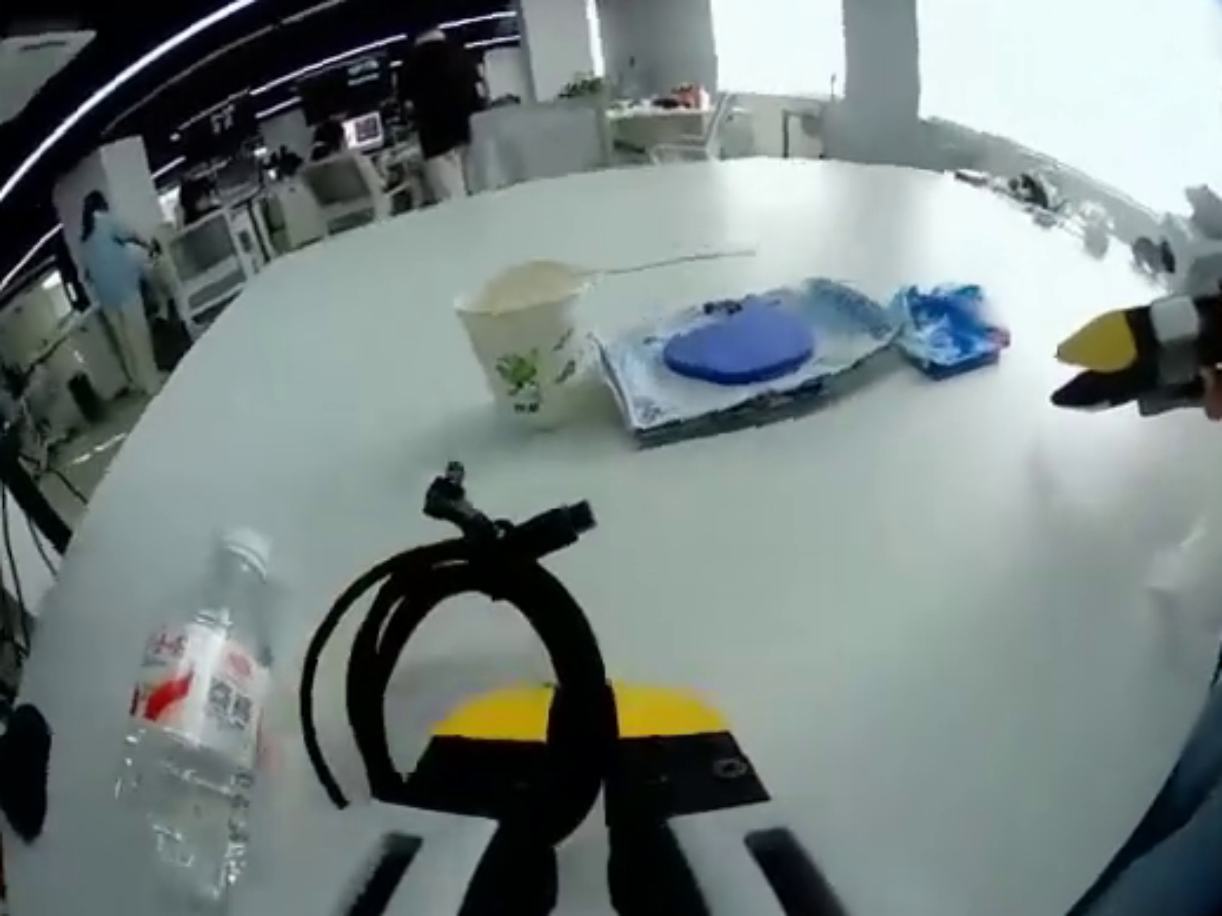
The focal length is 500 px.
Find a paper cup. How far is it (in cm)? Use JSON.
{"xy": [523, 316], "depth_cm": 23.8}
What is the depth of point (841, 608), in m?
0.182
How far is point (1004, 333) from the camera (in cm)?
29.4
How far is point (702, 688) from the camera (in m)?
0.170
